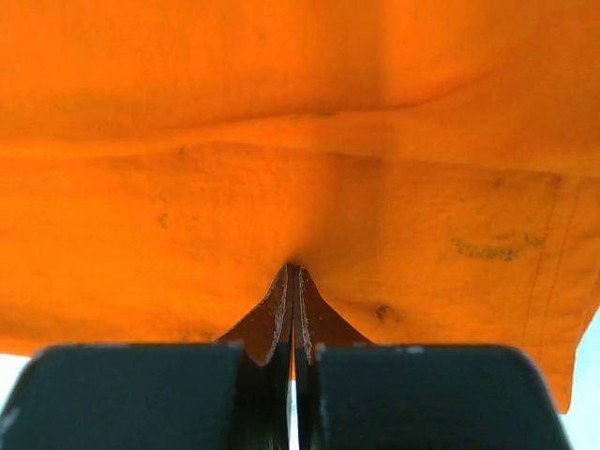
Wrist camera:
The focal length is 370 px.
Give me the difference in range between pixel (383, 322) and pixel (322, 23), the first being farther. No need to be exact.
around 3 centimetres

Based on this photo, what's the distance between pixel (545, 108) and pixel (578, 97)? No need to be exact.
around 1 centimetre

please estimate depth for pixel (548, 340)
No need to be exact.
around 15 centimetres

